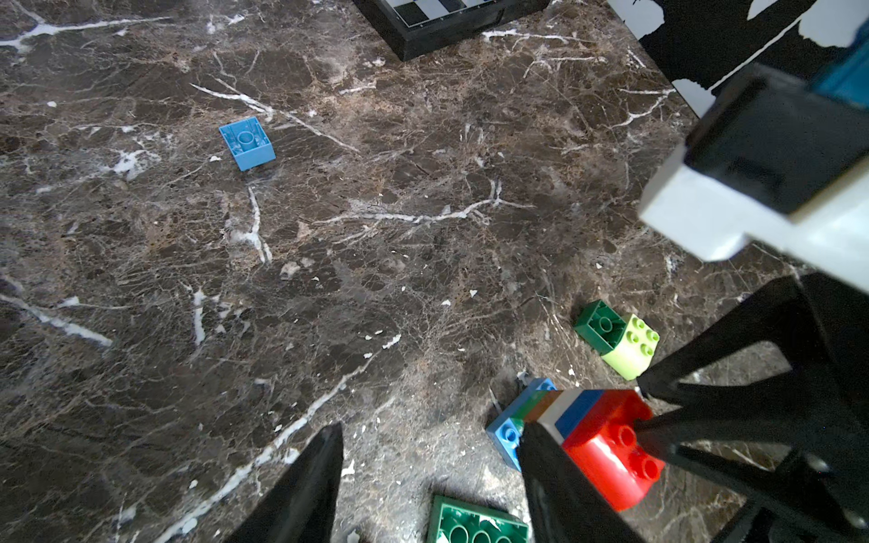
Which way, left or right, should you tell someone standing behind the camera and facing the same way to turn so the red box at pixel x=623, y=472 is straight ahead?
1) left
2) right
2)

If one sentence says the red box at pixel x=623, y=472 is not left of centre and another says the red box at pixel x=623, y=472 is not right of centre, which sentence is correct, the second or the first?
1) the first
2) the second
1)

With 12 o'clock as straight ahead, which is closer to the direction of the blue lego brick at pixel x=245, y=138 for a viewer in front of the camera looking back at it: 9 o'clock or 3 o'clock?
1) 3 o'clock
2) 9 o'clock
1)

